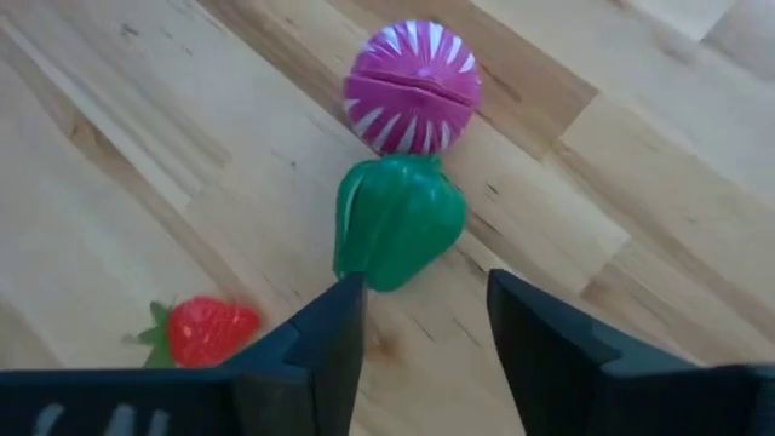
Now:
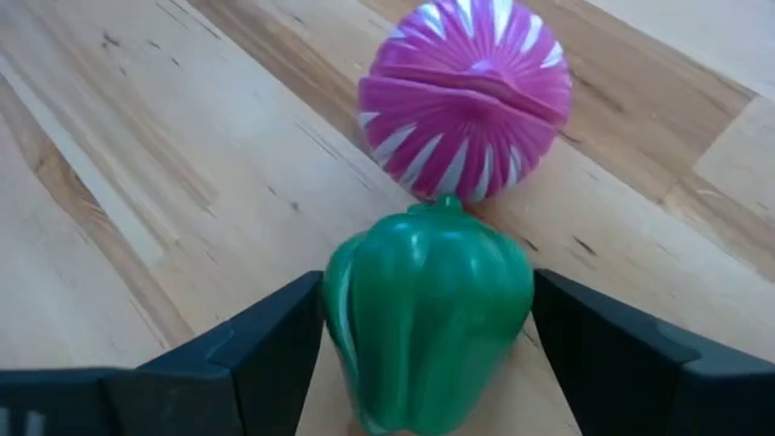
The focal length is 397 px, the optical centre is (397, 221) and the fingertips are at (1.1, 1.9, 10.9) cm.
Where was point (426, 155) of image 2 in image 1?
[390, 128]
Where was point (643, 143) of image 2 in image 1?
[529, 120]
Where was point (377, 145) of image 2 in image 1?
[357, 122]
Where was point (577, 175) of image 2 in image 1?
[487, 140]
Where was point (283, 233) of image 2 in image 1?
[285, 184]
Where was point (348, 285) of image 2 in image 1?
[353, 197]
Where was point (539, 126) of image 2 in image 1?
[460, 109]
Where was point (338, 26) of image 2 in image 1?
[320, 27]
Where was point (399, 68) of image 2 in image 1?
[370, 71]
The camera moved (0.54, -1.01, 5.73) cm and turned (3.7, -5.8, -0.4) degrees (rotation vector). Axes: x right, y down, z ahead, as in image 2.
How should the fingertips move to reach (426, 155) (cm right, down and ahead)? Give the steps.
In image 1: (390, 128)
Lens distortion: small
With the camera's turn undone = (390, 128) rotated by (-3.7, 5.8, 0.4) degrees = (431, 155)
Parallax in x = 431 - 426 = 5 px, too small to triangulate
Estimated depth ≈ 9.3 cm
Right of the camera = (x - centre x) × depth / focal length = (426 - 397) × 9.3 / 397 = 0.7 cm
Down from the camera = (y - centre y) × depth / focal length = (155 - 221) × 9.3 / 397 = -1.5 cm
From the fingertips = (right, down, depth) - fingertips = (0.7, -1.5, 9.3) - (1.1, 1.9, 10.9) = (-0.4, -3.4, -1.6) cm
Between the fingers? no
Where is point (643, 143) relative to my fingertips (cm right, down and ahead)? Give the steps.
In image 1: (529, 120)
Lens distortion: small
With the camera's turn undone = (529, 120) rotated by (-3.7, 5.8, 0.4) degrees = (574, 145)
Parallax in x = 574 - 643 = -69 px
Pixels from centre = 574 - 397 = 177 px
Depth = (focal length × move right - pixels from centre × move ahead) / parallax = (397 × 0.54 - 177 × 5.73) / (-69) = (214.38 - 1014.21) / (-69) = -799.83 / (-69) = 11.6 cm
Right of the camera = (x - centre x) × depth / focal length = (643 - 397) × 11.6 / 397 = 7.2 cm
Down from the camera = (y - centre y) × depth / focal length = (143 - 221) × 11.6 / 397 = -2.3 cm
From the fingertips = (right, down, depth) - fingertips = (7.2, -2.3, 11.6) - (1.1, 1.9, 10.9) = (6.1, -4.2, 0.7) cm
Between the fingers? no
